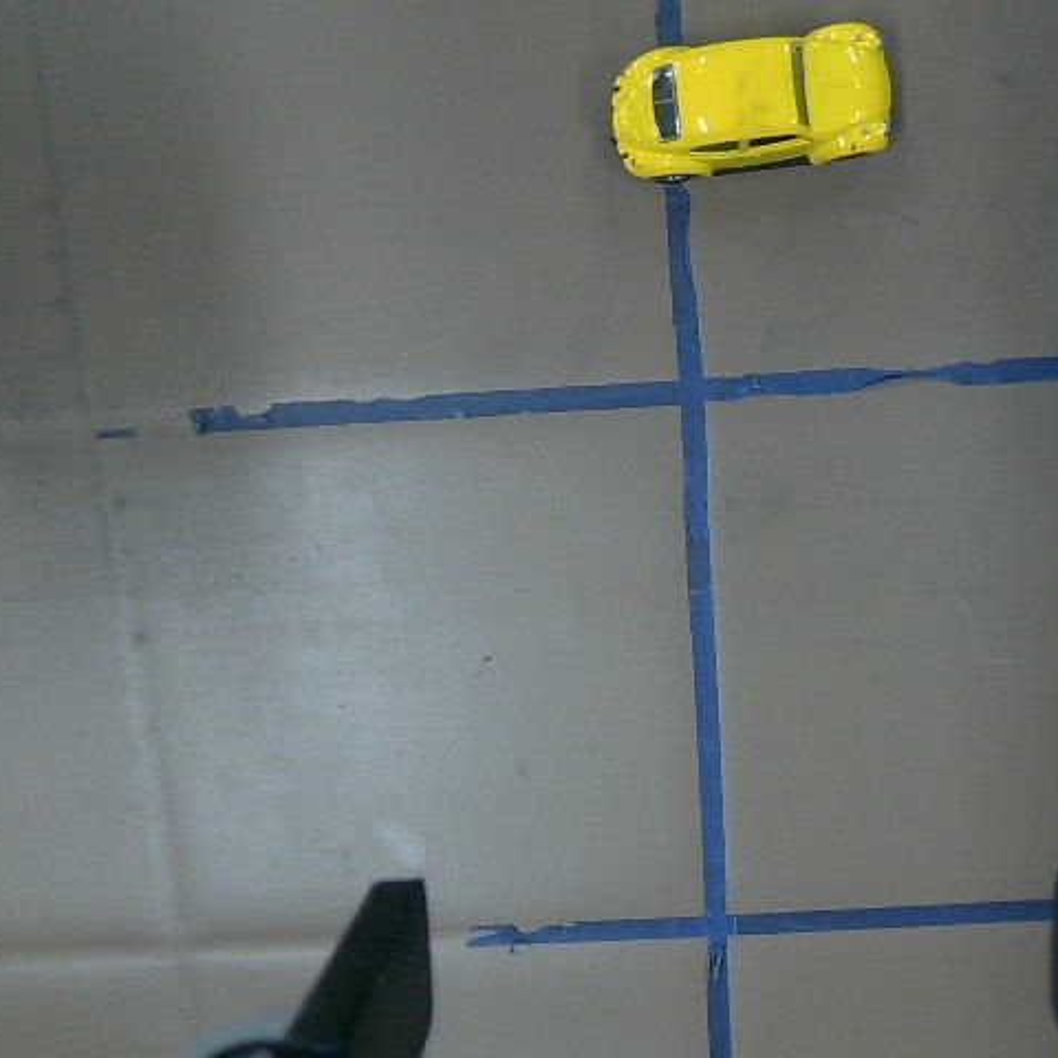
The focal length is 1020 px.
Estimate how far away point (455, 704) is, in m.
0.448
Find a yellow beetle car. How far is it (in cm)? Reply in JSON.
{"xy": [770, 100], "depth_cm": 36.9}
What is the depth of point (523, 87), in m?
0.403
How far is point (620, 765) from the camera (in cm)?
45.2
